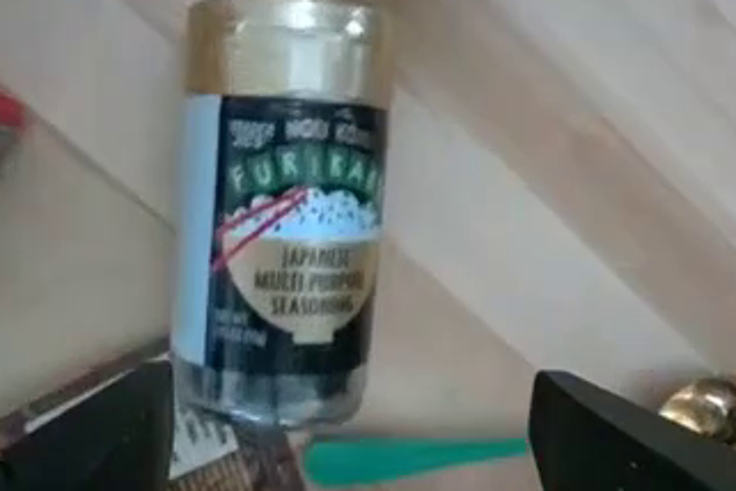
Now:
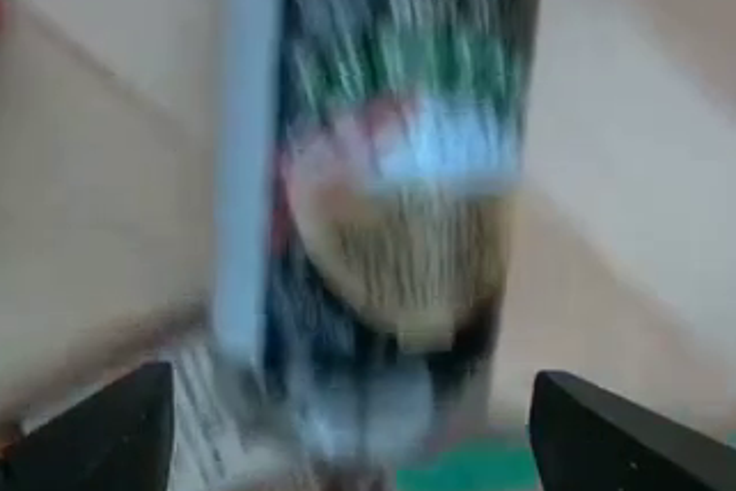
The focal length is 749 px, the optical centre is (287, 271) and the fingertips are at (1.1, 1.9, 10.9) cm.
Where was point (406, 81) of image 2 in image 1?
[300, 181]
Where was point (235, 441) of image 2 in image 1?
[184, 432]
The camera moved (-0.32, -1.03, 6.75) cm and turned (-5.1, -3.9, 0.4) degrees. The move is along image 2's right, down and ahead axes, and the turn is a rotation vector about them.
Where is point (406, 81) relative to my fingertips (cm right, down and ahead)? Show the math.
In image 1: (300, 181)
Lens distortion: small
Without the rotation = (300, 181) rotated by (5.1, 3.9, -0.4) degrees = (351, 112)
Shift in x = 351 - 406 = -55 px
Pixels from centre = 351 - 287 = 64 px
Depth = (focal length * move right - pixels from centre * move ahead) / shift = (749 * (-0.32) - 64 * 6.75) / (-55) = (-239.68 - 432) / (-55) = -671.68 / (-55) = 12.2 cm
Right of the camera = (x - centre x) * depth / focal length = (406 - 287) * 12.2 / 749 = 1.9 cm
Down from the camera = (y - centre y) * depth / focal length = (81 - 271) * 12.2 / 749 = -3.1 cm
Offset = (right, down, depth) - fingertips = (1.9, -3.1, 12.2) - (1.1, 1.9, 10.9) = (0.8, -5.0, 1.3) cm
If I closed now, would that point be between the fingertips? no
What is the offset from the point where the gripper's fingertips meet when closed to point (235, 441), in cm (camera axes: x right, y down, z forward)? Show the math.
In image 1: (184, 432)
Lens distortion: small
Without the rotation = (184, 432) rotated by (5.1, 3.9, -0.4) degrees = (238, 363)
Shift in y = 363 - 441 = -78 px
Pixels from centre = 363 - 271 = 92 px
Depth = (focal length * move down - pixels from centre * move ahead) / shift = (749 * (-1.03) - 92 * 6.75) / (-78) = (-771.47 - 621) / (-78) = -1392.47 / (-78) = 17.9 cm
Right of the camera = (x - centre x) * depth / focal length = (235 - 287) * 17.9 / 749 = -1.2 cm
Down from the camera = (y - centre y) * depth / focal length = (441 - 271) * 17.9 / 749 = 4.1 cm
Offset = (right, down, depth) - fingertips = (-1.2, 4.1, 17.9) - (1.1, 1.9, 10.9) = (-2.3, 2.2, 7.0) cm
If I closed now, would that point be between the fingertips? no
